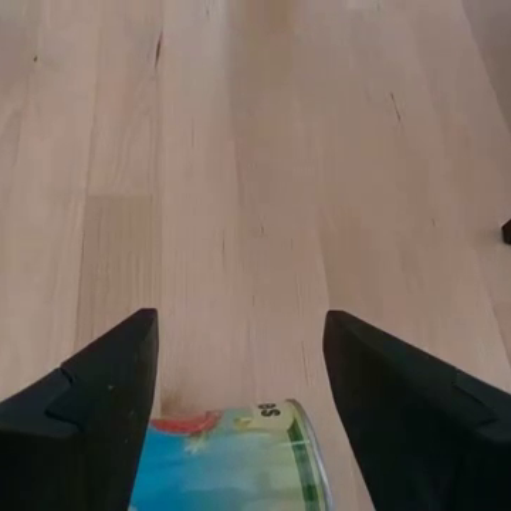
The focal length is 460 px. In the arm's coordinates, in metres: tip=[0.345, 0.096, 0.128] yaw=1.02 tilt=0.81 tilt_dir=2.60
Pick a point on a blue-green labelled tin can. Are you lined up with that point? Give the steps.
Blue-green labelled tin can: pixel (236, 457)
Spot straight below the gripper: (223, 412)
Offset right in the image: about 0.003 m
Offset up in the image: about -0.024 m
Image right, in the arm's axes = (cos(yaw), sin(yaw)) = (cos(1.02), sin(1.02)) = (0.523, 0.852)
Image up, in the arm's axes = (-sin(yaw), cos(yaw)) = (-0.852, 0.523)
Move = offset right * image right + offset up * image up = 0.003 * (0.523, 0.852) + (-0.024) * (-0.852, 0.523) = (0.022, -0.010) m
New position = tip + move = (0.345, 0.096) + (0.022, -0.010) = (0.367, 0.086) m
Length of the move = sqrt(0.022^2 + (-0.010)^2) = 0.024 m
Lined up (within 0.02 m)? 0.024 >= 0.02, so no
